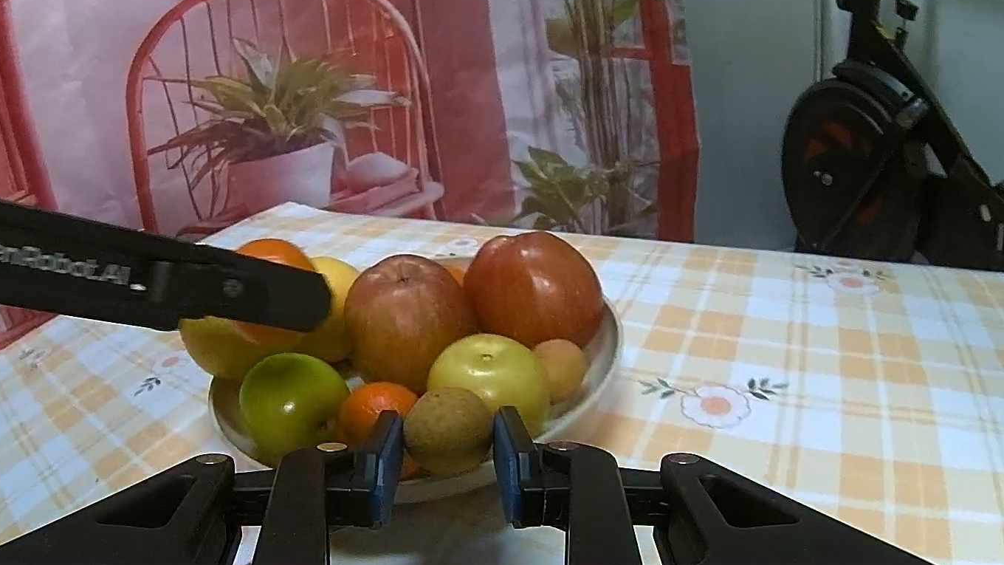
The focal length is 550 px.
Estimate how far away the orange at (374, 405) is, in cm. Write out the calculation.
Physical size ≈ 3.0 cm
Opposite edges: (337, 429), (403, 387)
Apparent size = sqrt((403 - 337)^2 + (429 - 387)^2) = 78 px
Depth = focal length * physical size / apparent size = 550 * 3.0 / 78 = 21.2 cm
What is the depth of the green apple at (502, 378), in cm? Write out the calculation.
Physical size ≈ 4.3 cm
Opposite edges: (442, 352), (549, 399)
Apparent size = sqrt((549 - 442)^2 + (399 - 352)^2) = 117 px
Depth = focal length * physical size / apparent size = 550 * 4.3 / 117 = 20.2 cm
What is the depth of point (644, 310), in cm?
30.3
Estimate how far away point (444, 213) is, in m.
0.813
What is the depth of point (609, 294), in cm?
32.8
